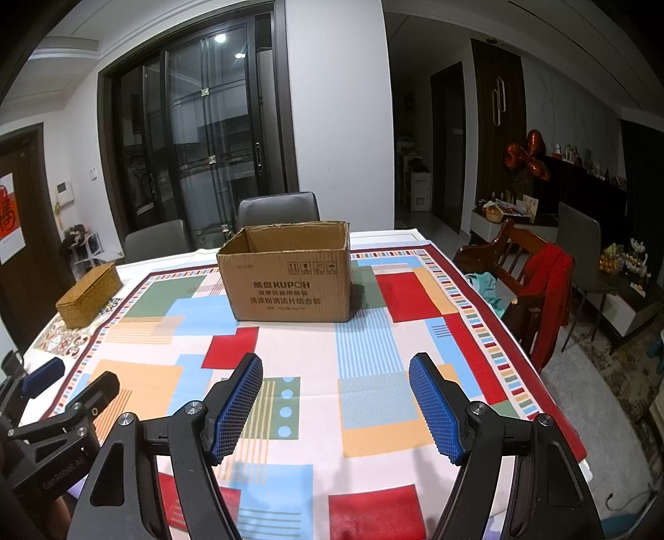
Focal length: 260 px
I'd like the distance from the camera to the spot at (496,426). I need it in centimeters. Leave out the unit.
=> 6.2
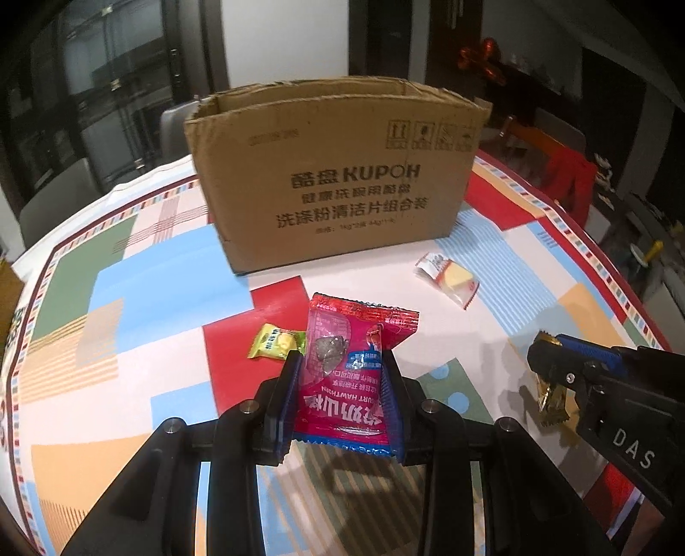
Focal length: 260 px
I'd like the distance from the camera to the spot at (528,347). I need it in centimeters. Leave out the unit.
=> 18.7
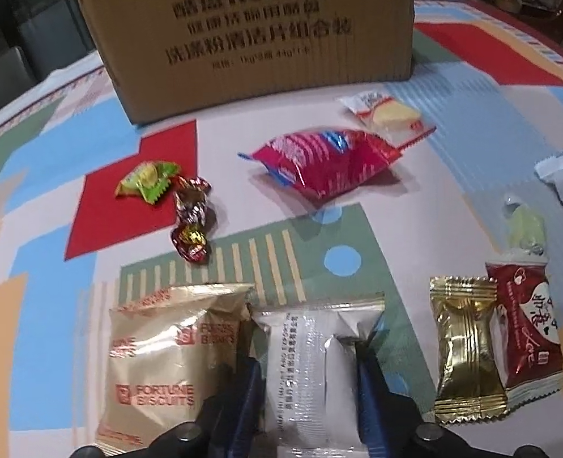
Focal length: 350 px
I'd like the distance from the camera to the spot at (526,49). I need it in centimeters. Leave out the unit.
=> 30.6
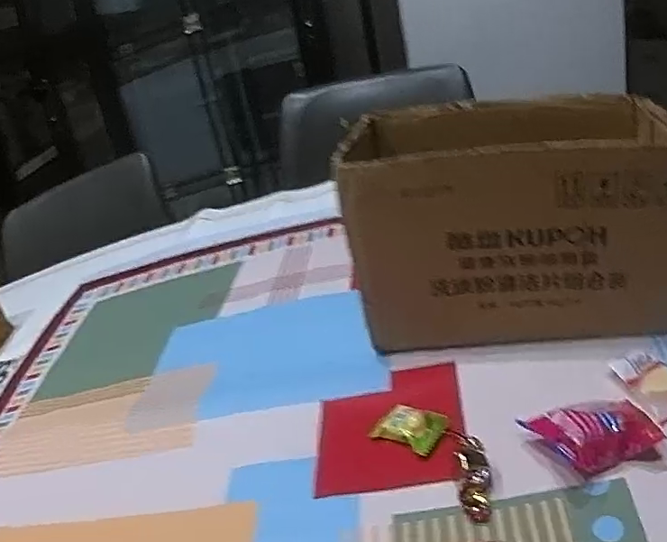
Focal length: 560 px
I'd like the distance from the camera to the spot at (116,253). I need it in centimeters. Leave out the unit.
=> 84.7
